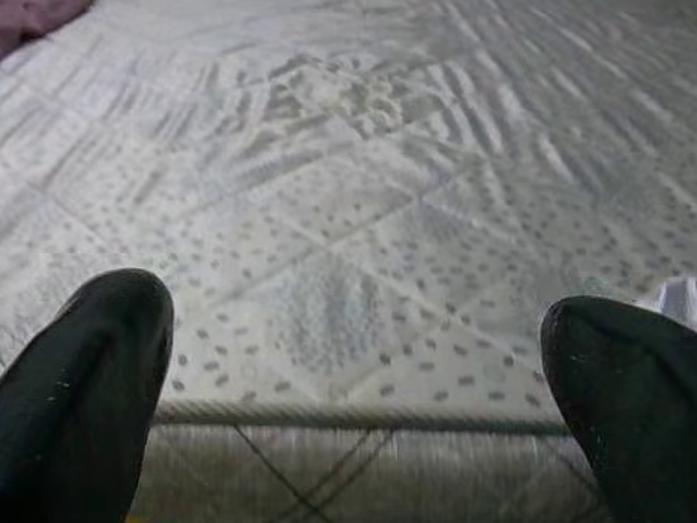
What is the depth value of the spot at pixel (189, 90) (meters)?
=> Close to 0.628 meters.
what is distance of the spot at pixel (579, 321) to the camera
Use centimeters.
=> Somewhere near 9.2 centimeters.
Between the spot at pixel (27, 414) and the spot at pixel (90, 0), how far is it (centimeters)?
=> I'd say 98.8 centimeters.
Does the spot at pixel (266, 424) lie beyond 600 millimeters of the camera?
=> no
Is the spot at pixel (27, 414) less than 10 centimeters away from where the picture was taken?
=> yes
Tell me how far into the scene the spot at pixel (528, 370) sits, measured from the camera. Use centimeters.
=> 32.1 centimeters.
